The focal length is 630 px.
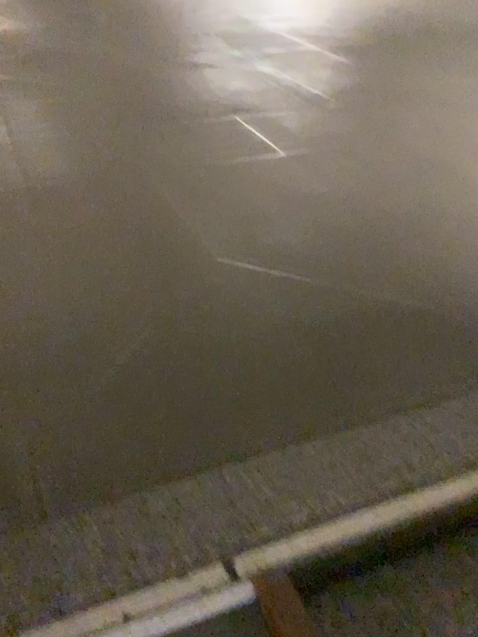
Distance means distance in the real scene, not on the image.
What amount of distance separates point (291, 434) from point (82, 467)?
1.80ft

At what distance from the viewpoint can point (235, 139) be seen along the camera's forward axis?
3.74 meters

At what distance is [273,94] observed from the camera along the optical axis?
15.3ft

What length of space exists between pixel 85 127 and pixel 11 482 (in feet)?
9.39

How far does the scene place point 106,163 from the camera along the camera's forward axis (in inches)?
133

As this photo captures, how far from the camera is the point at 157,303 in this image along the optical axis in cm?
224

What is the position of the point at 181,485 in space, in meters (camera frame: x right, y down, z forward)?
(-0.14, 0.41, 1.55)

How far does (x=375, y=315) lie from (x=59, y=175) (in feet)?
6.13

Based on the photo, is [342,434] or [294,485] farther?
[342,434]

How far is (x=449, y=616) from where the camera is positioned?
56.0 inches

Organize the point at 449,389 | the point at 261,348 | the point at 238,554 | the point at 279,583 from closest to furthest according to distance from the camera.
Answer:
the point at 279,583 < the point at 238,554 < the point at 449,389 < the point at 261,348

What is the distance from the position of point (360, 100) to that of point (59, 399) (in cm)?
358

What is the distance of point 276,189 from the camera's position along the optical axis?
122 inches

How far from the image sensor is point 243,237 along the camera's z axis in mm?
2663

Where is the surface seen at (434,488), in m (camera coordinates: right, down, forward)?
(0.48, 0.41, 1.54)

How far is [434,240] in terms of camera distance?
8.81ft

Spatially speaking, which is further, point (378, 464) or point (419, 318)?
point (419, 318)

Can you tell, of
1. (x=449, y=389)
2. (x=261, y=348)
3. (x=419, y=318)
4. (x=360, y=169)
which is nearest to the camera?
(x=449, y=389)

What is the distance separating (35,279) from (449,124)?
9.78 feet

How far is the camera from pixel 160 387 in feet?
6.10

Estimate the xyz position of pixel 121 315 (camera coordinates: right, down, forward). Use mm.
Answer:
(-402, -11, 2168)

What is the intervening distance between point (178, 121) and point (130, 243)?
171 centimetres

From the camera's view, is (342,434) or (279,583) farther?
(342,434)
